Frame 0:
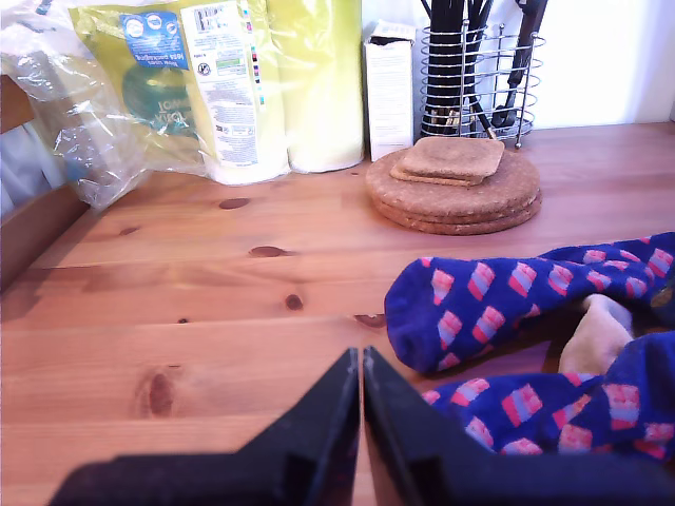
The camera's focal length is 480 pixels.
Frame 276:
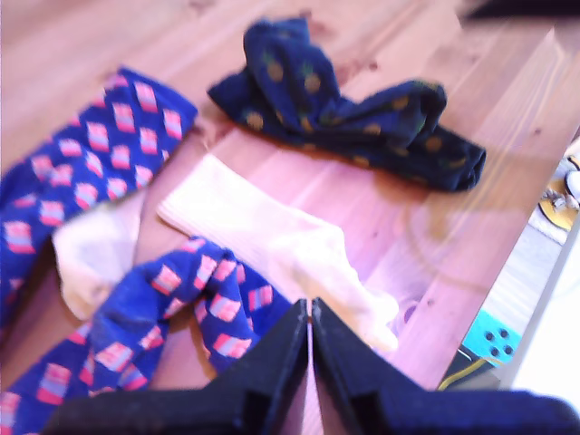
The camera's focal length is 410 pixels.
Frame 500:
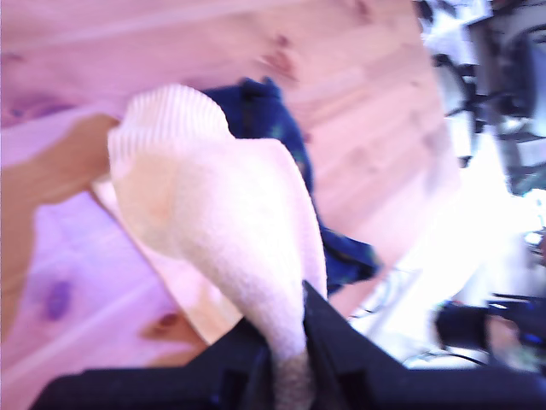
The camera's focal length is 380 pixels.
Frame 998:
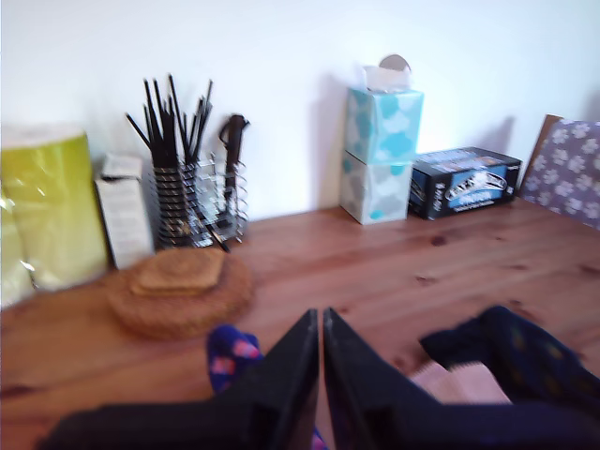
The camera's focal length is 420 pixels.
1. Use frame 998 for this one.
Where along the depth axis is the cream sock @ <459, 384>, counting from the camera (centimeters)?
41.1 cm.
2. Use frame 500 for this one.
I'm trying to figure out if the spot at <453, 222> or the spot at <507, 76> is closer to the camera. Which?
The spot at <453, 222>.
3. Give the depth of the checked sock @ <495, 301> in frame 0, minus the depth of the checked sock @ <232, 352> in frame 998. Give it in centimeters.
-8.7 cm.
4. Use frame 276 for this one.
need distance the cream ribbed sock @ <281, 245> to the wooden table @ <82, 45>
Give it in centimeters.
30.2 cm.
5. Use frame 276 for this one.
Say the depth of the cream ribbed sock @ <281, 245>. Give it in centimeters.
34.2 cm.
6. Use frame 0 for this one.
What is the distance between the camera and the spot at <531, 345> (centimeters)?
33.2 cm.
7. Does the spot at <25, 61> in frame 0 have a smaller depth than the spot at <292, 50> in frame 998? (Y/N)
Y.
